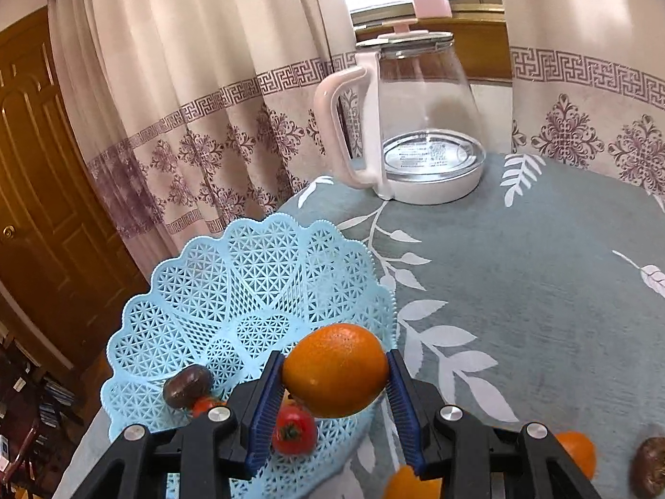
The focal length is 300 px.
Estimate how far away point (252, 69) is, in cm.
49.0
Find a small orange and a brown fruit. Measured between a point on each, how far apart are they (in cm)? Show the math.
Small orange: at (336, 371), depth ≈ 10.1 cm
Brown fruit: at (187, 386), depth ≈ 17.0 cm
Offset across the image ≈ 10.5 cm
Depth offset = 17.0 - 10.1 = 6.9 cm
Straight-line distance = sqrt(offset across the image^2 + depth offset^2) = sqrt(10.5^2 + 6.9^2) = 12.6 cm
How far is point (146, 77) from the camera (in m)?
0.587
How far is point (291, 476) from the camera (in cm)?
12.4
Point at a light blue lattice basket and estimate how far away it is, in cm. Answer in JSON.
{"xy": [240, 296], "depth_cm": 24.7}
